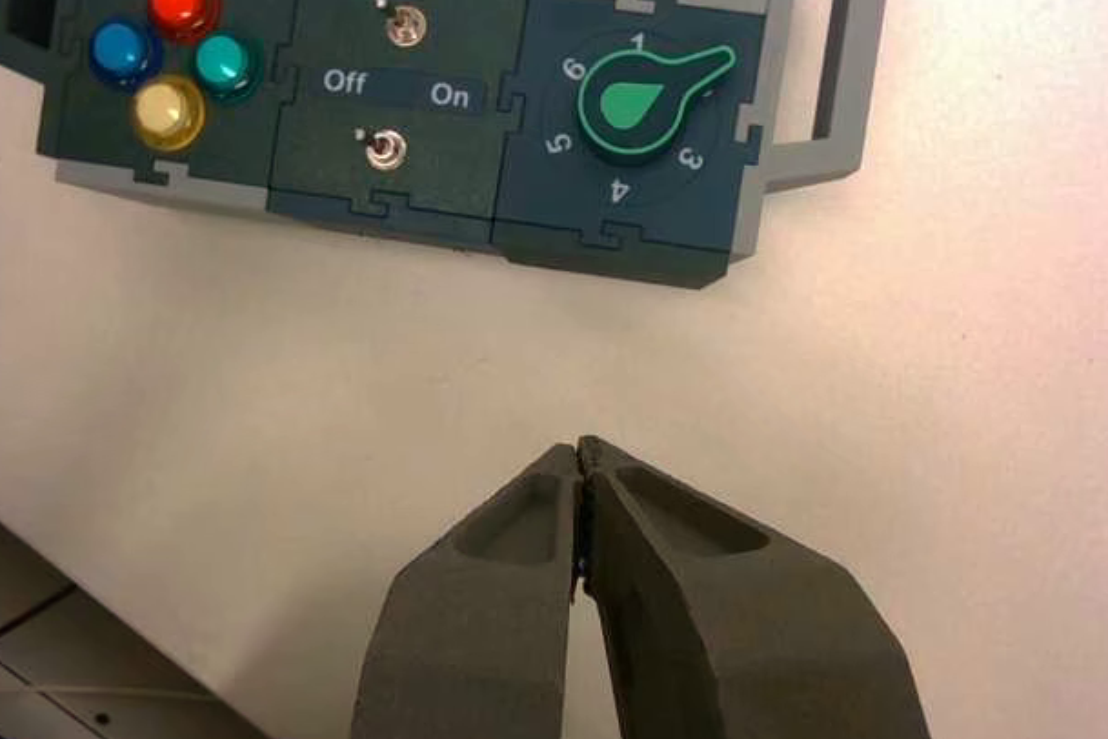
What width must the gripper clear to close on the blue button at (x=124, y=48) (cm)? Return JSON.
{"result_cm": 2.9}
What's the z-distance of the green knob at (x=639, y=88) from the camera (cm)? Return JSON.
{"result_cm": 29.7}
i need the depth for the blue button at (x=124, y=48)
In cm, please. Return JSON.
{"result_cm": 32.8}
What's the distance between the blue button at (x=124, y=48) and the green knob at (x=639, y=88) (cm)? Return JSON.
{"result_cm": 21.9}
